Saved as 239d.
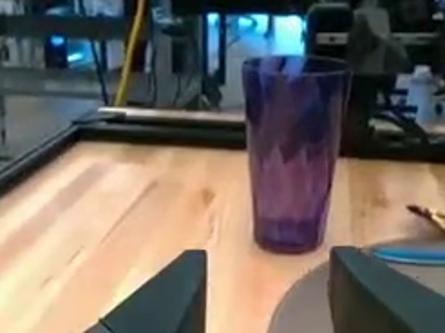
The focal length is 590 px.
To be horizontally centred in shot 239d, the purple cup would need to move left.
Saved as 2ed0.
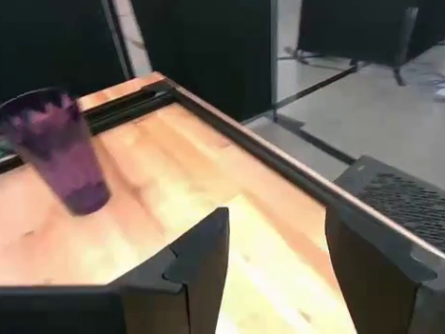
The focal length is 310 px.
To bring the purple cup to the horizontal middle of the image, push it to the right.
